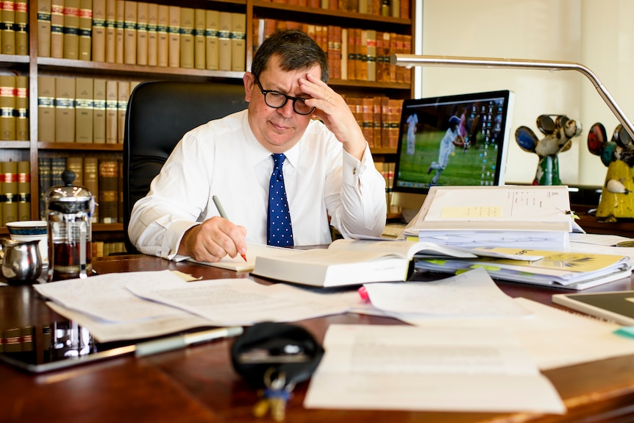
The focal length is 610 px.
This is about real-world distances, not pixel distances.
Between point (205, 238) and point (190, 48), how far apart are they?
2178 millimetres

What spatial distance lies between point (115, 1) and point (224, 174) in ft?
5.22

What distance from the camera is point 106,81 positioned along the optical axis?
3037 millimetres

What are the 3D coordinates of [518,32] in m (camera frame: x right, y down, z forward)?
(1.12, -1.00, 3.39)

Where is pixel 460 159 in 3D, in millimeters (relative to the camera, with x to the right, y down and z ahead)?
(472, -172, 2020)

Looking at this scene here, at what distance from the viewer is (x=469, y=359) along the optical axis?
1.87 ft

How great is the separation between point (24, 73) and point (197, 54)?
0.86 metres

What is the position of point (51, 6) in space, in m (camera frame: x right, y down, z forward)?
(-1.25, -0.97, 2.89)

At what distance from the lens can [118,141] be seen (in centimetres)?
309

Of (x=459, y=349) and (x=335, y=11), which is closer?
(x=459, y=349)

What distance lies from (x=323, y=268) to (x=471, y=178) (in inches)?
45.6

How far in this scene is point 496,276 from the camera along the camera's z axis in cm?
106

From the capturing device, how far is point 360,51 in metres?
3.68

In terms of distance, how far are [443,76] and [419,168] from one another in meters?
1.87

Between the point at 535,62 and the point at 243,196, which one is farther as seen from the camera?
the point at 243,196

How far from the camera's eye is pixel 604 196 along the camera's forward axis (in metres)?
2.09

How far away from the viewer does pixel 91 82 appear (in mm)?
3016

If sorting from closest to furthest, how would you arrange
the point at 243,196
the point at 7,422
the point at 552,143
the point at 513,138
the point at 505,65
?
1. the point at 7,422
2. the point at 505,65
3. the point at 243,196
4. the point at 552,143
5. the point at 513,138

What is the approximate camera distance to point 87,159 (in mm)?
3051

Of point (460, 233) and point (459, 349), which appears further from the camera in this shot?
point (460, 233)

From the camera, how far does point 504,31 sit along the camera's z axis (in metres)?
3.47

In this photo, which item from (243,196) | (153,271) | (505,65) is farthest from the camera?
(243,196)

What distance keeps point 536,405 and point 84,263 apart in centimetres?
84
